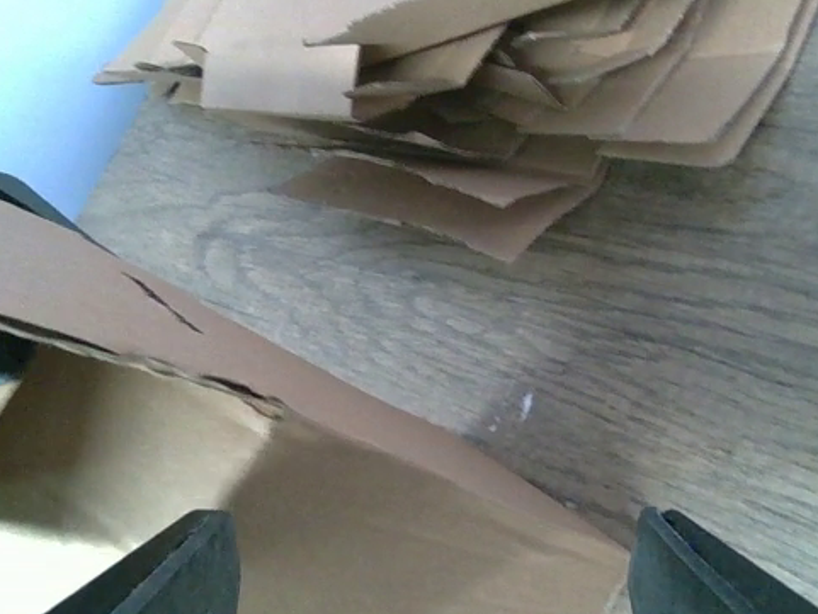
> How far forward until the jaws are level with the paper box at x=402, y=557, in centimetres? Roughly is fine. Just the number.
3
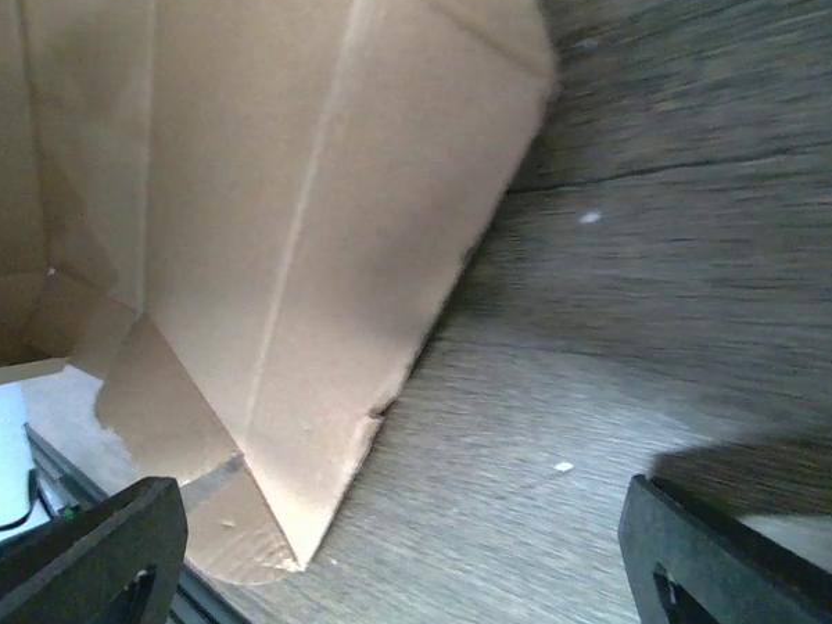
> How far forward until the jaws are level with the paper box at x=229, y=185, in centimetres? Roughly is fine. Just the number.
10
